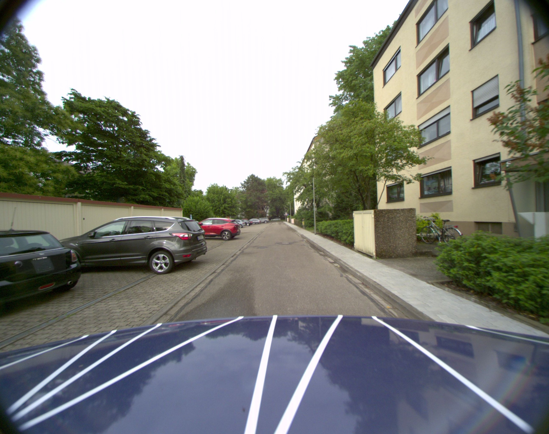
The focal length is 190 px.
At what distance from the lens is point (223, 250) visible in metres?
10.3

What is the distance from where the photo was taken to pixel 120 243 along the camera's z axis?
550 cm

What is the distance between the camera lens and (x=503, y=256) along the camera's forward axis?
2.77 m

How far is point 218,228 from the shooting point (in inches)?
548

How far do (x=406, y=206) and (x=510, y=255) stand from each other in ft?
29.6

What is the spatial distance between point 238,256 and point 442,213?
9803 mm

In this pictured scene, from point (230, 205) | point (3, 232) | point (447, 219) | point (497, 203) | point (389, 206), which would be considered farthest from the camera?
point (230, 205)

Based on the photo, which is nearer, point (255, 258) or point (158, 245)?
point (158, 245)

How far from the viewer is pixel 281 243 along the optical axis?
11.8 meters

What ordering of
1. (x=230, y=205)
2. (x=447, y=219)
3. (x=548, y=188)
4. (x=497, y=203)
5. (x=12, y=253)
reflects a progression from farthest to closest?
(x=230, y=205), (x=447, y=219), (x=497, y=203), (x=12, y=253), (x=548, y=188)

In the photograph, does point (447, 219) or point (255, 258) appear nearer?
point (255, 258)

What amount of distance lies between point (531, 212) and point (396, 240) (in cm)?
426

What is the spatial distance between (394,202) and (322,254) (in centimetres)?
796

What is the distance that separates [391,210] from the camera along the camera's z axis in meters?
13.3

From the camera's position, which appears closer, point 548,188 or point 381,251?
point 548,188

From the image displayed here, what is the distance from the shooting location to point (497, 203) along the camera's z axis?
685 centimetres

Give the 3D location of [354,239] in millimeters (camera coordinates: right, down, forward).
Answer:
(3074, 790, 7546)

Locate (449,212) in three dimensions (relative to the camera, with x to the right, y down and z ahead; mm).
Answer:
(7929, -324, 8789)

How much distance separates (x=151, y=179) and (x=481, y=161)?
20.8 m

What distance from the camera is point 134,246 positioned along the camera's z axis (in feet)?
18.0

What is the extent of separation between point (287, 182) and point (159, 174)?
44.0ft

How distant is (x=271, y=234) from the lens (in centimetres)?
1807

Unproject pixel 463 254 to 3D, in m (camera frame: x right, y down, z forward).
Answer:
(3.16, 0.59, 3.24)
